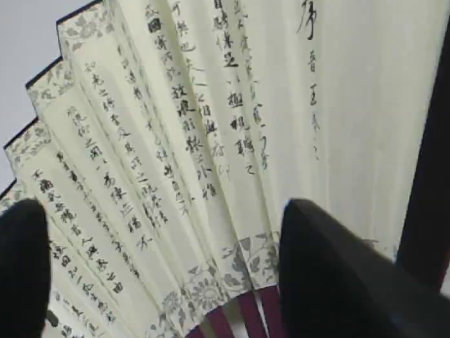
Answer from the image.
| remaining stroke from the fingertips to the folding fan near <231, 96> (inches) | 6 |
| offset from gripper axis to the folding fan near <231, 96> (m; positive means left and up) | (-0.03, -0.02) |
